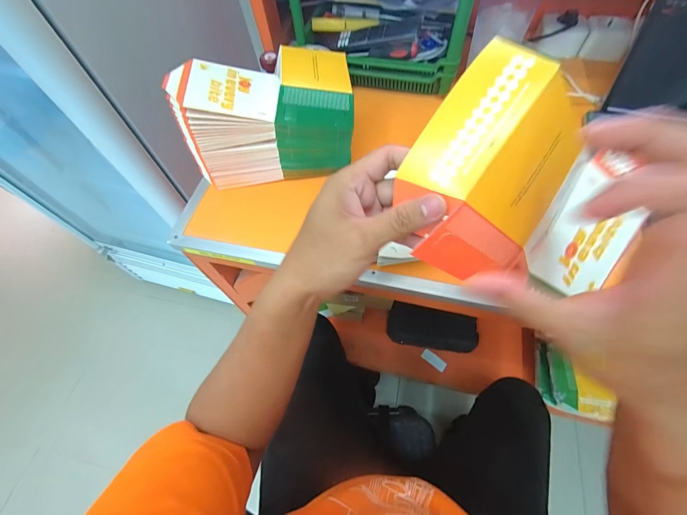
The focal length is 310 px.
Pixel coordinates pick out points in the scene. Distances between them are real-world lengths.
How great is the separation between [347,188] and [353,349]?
0.889 meters

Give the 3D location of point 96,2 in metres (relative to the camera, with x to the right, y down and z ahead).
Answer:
(-0.359, -0.372, 0.446)

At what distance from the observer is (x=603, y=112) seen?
526 millimetres

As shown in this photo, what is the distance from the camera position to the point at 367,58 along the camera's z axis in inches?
22.04

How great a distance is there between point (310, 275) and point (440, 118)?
13.5 centimetres

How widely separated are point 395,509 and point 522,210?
0.330 meters

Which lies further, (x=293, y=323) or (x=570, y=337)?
(x=293, y=323)

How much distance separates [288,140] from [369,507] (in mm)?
456

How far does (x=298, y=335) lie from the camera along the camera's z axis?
26.6cm

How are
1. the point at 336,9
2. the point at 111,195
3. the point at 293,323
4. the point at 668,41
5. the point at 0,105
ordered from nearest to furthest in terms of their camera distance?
1. the point at 293,323
2. the point at 668,41
3. the point at 336,9
4. the point at 0,105
5. the point at 111,195

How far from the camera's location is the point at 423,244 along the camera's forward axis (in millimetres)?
201

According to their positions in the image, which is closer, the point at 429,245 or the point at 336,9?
the point at 429,245

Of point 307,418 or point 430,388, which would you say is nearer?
point 307,418

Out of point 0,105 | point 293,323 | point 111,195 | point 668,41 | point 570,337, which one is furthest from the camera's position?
point 111,195

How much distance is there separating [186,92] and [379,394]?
106.6cm

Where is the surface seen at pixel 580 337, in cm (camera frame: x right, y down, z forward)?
(12.0, 4.0, 15.5)

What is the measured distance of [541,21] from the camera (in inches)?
24.73

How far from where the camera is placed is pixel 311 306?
0.252 meters

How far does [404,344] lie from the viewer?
978mm

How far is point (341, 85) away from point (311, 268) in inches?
11.74

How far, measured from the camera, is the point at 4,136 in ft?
2.652

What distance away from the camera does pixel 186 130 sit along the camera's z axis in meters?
0.425

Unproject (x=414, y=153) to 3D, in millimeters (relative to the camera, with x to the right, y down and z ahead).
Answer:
(48, -70, 208)
